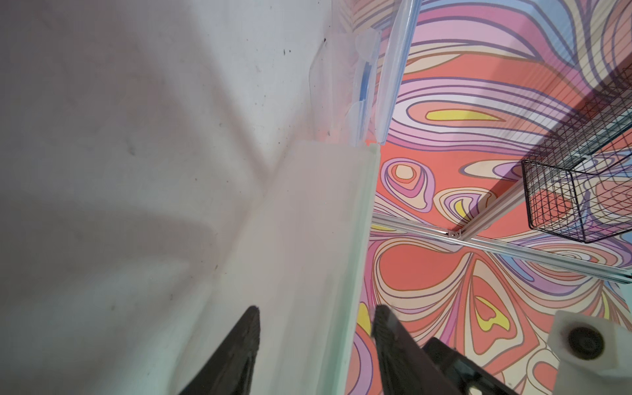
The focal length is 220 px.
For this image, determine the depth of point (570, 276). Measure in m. ~0.726 m.
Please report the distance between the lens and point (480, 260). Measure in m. ~0.769 m.
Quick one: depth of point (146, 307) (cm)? ~7.8 cm.
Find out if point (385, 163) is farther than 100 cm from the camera No.
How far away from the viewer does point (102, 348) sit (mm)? ~66 mm.
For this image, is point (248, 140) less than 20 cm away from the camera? Yes.
